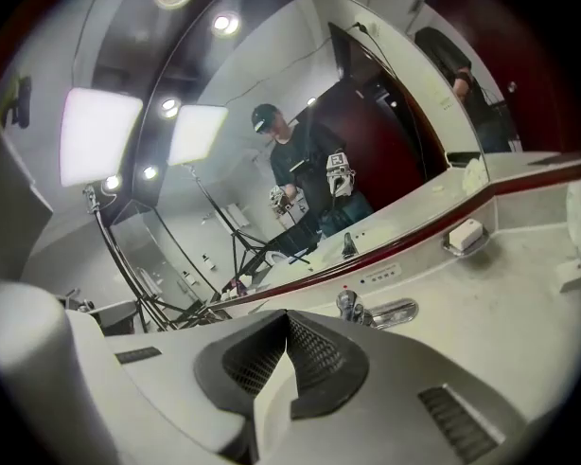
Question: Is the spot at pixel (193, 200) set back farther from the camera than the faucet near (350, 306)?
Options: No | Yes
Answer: Yes

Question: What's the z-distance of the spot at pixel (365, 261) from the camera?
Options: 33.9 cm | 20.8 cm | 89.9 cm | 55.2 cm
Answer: 33.9 cm

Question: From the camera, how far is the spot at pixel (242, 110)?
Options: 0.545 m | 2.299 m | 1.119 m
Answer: 1.119 m

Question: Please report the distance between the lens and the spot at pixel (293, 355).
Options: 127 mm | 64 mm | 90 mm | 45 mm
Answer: 90 mm

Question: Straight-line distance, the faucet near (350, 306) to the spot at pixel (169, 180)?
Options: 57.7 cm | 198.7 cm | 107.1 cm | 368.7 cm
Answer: 198.7 cm

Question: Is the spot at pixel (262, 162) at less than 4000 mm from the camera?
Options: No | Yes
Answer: Yes

